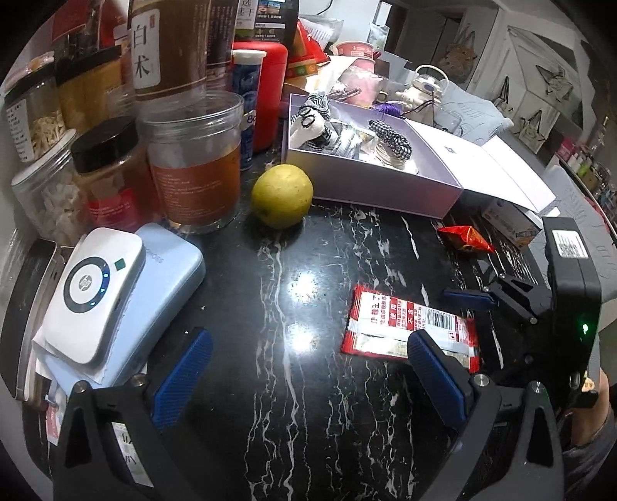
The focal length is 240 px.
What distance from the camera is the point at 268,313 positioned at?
173 mm

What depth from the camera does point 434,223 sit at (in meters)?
0.28

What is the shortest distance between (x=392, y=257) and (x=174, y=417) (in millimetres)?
225

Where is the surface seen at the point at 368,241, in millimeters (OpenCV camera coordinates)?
(63, -20, 237)

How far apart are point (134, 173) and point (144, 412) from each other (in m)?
0.17

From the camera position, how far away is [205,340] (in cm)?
10.0

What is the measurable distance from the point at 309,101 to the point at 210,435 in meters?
0.40

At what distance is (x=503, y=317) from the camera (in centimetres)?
14.7

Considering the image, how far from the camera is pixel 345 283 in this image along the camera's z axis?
0.20 m

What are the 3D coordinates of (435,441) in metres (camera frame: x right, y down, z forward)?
(0.103, 0.146, 0.128)

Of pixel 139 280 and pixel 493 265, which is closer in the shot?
pixel 139 280

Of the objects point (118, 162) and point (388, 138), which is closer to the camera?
point (118, 162)

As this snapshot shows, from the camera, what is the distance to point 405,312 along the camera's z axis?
18.4cm

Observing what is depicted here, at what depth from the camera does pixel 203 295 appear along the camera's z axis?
17.0 centimetres

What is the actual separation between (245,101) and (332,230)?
164mm

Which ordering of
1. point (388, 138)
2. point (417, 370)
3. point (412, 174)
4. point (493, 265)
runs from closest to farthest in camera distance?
point (417, 370) < point (412, 174) < point (493, 265) < point (388, 138)

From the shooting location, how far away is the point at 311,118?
271 mm
